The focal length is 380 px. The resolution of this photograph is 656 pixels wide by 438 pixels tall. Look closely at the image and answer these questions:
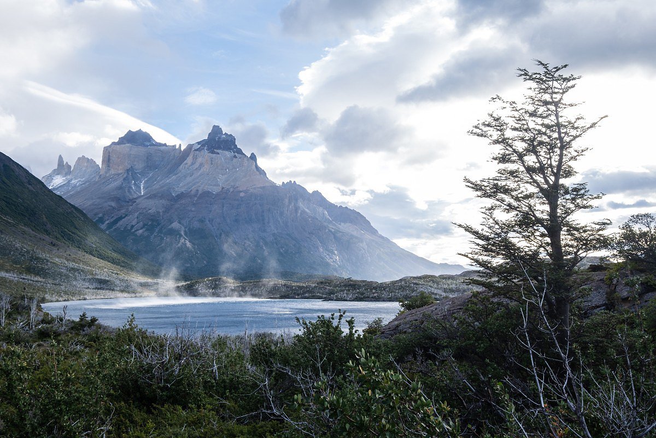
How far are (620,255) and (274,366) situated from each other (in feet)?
43.6

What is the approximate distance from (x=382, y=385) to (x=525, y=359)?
25.9ft

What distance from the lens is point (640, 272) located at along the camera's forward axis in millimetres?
16047

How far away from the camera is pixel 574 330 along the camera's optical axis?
11.0 meters

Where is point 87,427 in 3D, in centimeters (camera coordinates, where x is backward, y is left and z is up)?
(-864, 552, -479)

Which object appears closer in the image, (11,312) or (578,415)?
(578,415)

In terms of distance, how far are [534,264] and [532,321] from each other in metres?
1.94

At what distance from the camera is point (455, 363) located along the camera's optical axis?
1012cm

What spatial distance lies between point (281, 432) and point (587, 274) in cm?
1336

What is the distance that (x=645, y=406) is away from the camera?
18.1ft

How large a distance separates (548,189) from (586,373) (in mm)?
6553

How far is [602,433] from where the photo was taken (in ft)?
21.0

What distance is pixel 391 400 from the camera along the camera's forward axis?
4.41 meters

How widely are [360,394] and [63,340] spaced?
22.7m

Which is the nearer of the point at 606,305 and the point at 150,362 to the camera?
the point at 150,362

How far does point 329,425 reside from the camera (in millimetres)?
5578

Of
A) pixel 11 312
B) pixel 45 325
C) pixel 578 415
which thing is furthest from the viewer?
pixel 11 312

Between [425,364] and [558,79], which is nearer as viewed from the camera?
[425,364]

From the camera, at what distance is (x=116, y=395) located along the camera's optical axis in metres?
11.6

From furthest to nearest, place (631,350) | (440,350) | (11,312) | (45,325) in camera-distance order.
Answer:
(11,312) > (45,325) > (440,350) > (631,350)

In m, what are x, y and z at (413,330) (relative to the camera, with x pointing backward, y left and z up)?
(-16.89, -3.84, -5.02)

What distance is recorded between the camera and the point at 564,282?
1164 cm

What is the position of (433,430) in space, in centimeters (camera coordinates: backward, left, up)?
(-430, -120, -242)
